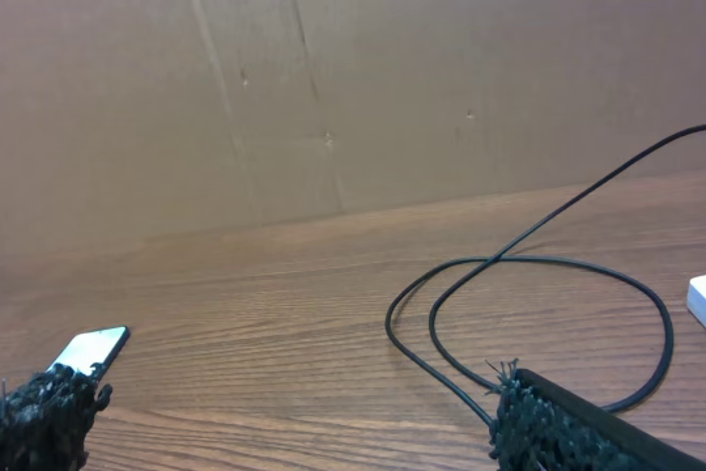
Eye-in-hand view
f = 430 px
teleop check: sideways distance from claw to the white adaptor block? Roughly is fine. 28 cm to the right, approximately.
How far must the jaws travel forward to reach the level of the white adaptor block? Roughly is fine. Roughly 18 cm ahead of the tips.
